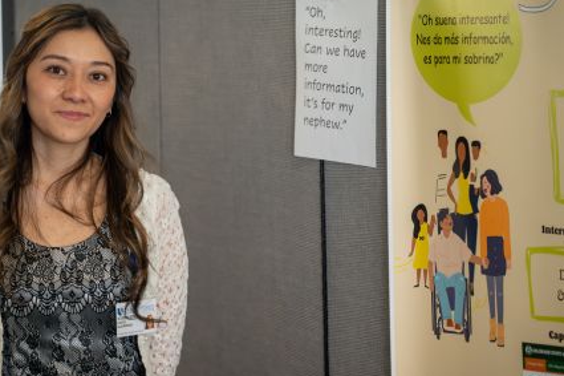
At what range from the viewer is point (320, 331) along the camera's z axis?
11.1 ft

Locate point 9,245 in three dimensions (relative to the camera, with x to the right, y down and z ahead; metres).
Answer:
(-0.59, 0.12, 2.14)

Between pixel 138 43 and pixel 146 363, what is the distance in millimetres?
2093

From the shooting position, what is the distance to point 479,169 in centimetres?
280

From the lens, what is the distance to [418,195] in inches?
117

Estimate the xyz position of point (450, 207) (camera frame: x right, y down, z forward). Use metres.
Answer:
(0.49, 0.06, 2.88)

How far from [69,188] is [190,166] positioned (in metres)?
1.63

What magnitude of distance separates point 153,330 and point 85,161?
16.6 inches

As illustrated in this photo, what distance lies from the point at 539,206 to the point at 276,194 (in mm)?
1101

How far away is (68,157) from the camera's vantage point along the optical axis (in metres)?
2.25

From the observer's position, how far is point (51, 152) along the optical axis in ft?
7.33

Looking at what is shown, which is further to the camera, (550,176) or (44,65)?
(550,176)

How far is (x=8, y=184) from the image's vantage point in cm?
218

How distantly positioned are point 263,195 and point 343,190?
0.41 metres

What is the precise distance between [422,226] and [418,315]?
0.89ft

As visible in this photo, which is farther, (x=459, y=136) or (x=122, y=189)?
(x=459, y=136)

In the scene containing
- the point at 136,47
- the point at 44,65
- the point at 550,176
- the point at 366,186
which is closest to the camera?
the point at 44,65

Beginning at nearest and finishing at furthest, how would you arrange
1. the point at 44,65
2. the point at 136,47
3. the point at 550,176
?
the point at 44,65, the point at 550,176, the point at 136,47

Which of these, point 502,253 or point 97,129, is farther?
point 502,253

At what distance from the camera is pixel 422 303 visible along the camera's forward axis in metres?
2.98

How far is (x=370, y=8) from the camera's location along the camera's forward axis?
3.10 metres

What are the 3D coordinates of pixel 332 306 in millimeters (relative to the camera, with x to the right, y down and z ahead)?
(169, 397, 3327)

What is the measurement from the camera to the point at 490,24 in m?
2.73
